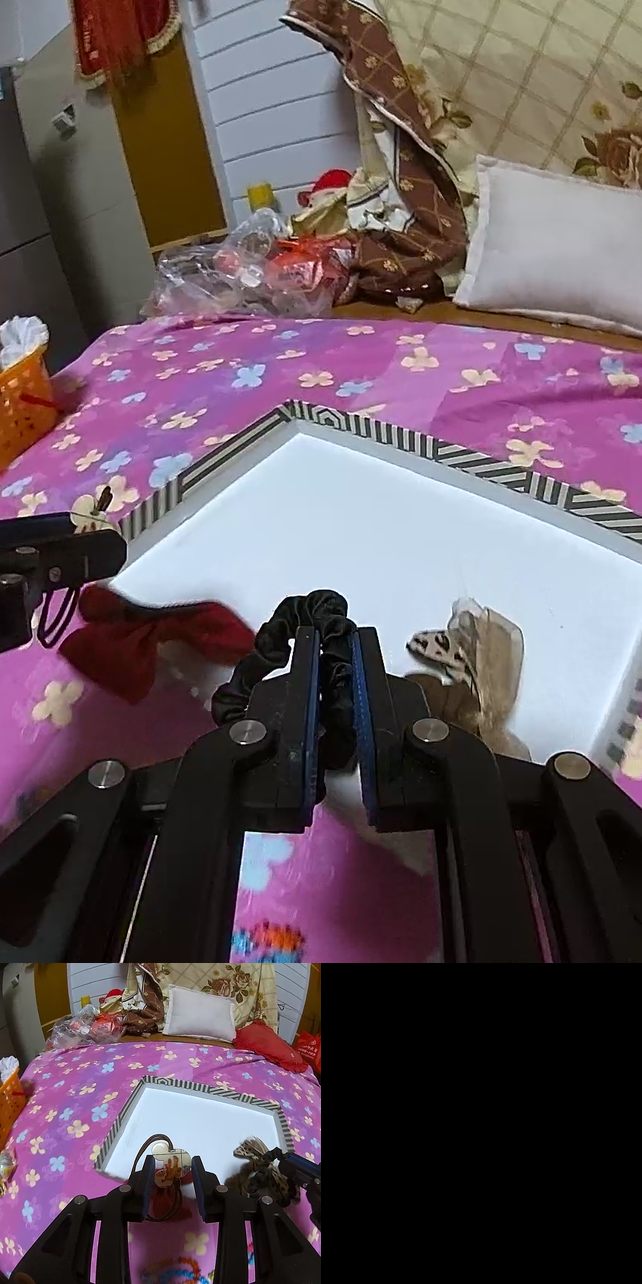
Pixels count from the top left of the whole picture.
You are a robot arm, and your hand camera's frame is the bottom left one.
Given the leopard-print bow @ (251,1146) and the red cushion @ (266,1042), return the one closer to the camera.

The leopard-print bow

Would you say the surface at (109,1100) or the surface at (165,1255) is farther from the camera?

The surface at (109,1100)

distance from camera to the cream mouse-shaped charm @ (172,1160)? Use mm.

Approximately 120 millimetres

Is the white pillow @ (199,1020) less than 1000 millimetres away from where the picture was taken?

Yep

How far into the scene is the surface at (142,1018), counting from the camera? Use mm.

Approximately 642 millimetres

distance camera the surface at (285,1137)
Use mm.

Approximately 234 millimetres

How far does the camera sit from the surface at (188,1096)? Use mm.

Approximately 332 millimetres

